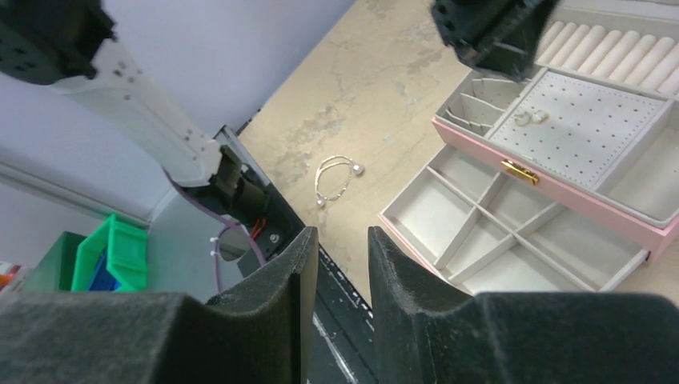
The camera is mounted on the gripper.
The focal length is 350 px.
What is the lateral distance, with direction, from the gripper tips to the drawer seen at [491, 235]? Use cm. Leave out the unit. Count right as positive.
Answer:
+15.5
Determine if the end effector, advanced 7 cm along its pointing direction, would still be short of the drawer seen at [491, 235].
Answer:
Yes
